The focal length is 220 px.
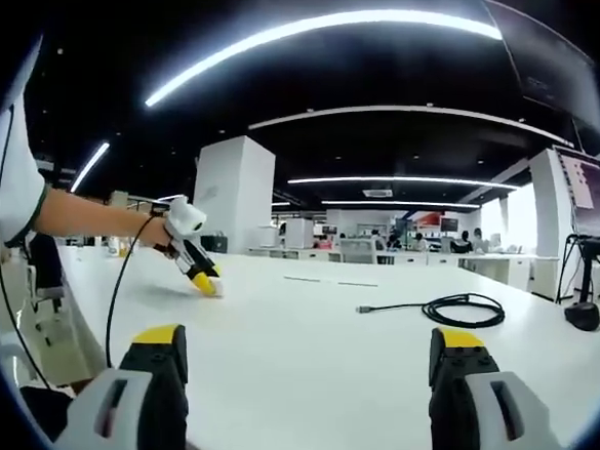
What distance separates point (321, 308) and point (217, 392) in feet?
0.907

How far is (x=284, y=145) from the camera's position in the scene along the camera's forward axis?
12.941 feet

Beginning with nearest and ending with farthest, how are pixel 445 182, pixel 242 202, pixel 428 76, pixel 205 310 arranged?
pixel 205 310 < pixel 428 76 < pixel 242 202 < pixel 445 182

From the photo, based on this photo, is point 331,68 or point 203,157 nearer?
point 331,68

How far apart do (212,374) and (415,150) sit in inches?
170.90

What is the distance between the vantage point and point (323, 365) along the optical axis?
18.1 cm

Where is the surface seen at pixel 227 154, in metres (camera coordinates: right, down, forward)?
(-1.257, -1.229, 3.456)

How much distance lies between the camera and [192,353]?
0.585 feet

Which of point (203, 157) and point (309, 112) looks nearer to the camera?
point (309, 112)

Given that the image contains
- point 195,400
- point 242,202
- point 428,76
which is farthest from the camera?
point 242,202

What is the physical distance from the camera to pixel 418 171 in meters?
4.338

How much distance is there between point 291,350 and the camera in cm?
21.4

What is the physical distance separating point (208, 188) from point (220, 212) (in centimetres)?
55.2

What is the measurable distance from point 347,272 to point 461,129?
337.5 cm

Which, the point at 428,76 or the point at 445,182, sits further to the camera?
the point at 445,182

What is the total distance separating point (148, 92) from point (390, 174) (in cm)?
505.0

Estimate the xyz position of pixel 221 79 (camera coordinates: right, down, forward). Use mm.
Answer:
(-999, -1836, 2134)

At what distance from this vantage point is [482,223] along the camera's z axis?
15.255ft

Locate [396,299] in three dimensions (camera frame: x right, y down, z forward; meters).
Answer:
(0.210, 0.162, 0.418)

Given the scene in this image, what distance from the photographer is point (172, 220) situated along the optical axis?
381 millimetres

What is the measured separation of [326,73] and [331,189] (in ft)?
11.737

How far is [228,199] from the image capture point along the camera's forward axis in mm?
3336

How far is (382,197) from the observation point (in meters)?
5.355
